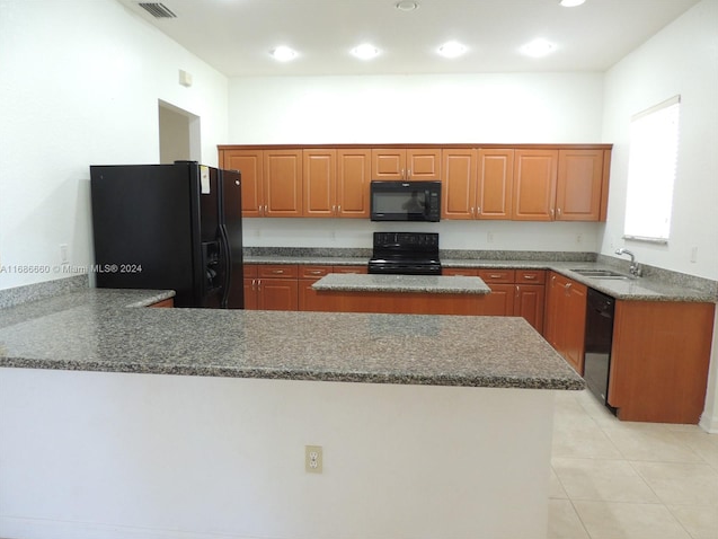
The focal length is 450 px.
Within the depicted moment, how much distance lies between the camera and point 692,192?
3.01 metres

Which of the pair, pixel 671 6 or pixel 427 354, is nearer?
pixel 427 354

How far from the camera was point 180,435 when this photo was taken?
5.49 ft

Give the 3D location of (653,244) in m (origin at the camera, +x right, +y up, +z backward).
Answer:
(2.29, 0.20, -3.49)

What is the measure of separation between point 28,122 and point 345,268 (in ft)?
9.25

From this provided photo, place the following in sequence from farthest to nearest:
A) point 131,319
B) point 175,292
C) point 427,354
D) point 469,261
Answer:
point 469,261 > point 175,292 > point 131,319 > point 427,354

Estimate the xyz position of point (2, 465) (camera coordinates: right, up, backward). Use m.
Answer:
(-1.42, -0.78, -1.78)

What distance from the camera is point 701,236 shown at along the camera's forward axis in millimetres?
2903

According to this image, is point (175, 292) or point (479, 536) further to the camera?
point (175, 292)

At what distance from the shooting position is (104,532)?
69.1 inches

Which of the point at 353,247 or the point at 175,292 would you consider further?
the point at 353,247

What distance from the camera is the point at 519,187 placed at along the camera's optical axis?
14.9 feet

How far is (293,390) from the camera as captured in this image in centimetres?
161

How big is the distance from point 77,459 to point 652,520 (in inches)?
95.9

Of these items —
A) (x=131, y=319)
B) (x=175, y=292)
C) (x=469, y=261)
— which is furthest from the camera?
(x=469, y=261)

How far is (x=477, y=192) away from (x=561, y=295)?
1.33 meters

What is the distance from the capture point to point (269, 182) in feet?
15.7

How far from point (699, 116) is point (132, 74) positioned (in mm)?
3915

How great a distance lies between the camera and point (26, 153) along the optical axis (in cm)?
235

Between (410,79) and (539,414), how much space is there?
13.3 feet

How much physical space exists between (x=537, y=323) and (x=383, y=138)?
2487mm

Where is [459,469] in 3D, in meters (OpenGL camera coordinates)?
(0.36, -0.71, -1.59)

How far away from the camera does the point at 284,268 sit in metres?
4.55
